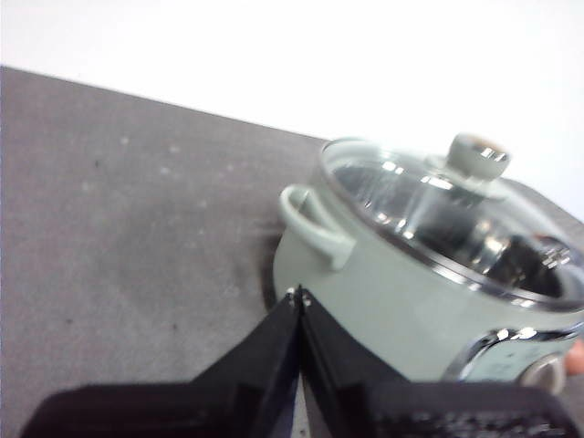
What's the lid knob's width? I need it in metres. ~0.043 meters
Okay, the lid knob versus the pot: which one's closer to the camera? the pot
What distance is there between the pot near [439, 266] and the lid knob near [473, 155]? I need it in metres. ~0.110 meters
